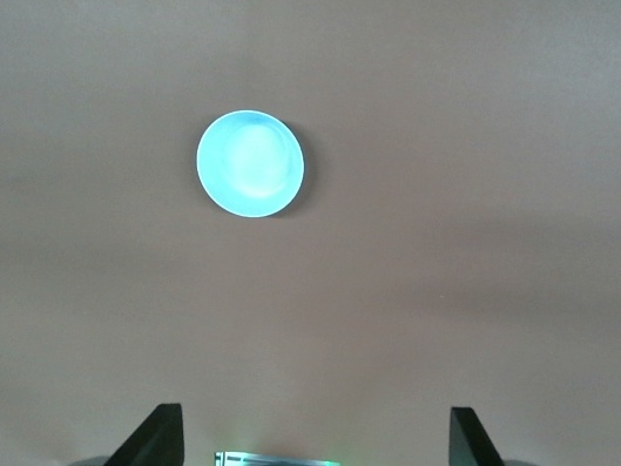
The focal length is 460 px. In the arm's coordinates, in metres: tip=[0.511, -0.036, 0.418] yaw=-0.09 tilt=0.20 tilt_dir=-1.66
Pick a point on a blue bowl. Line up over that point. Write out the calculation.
Blue bowl: at (249, 156)
Going straight down, the gripper lands at: (337, 194)
Error right in the image ~ -0.106 m
Error up in the image ~ 0.048 m
Image right, in the arm's axes = (cos(yaw), sin(yaw)) = (cos(-0.09), sin(-0.09)) = (0.996, -0.090)
Image up, in the arm's axes = (-sin(yaw), cos(yaw)) = (0.090, 0.996)
Move = error right * image right + error up * image up = -0.106 * (0.996, -0.090) + 0.048 * (0.090, 0.996) = (-0.101, 0.057) m
Target = tip + move = (0.511, -0.036) + (-0.101, 0.057) = (0.410, 0.021) m
Distance to move = sqrt((-0.101)**2 + 0.057**2) = 0.116 m
Already lined up (within 0.02 m)? 0.116 >= 0.02, so no
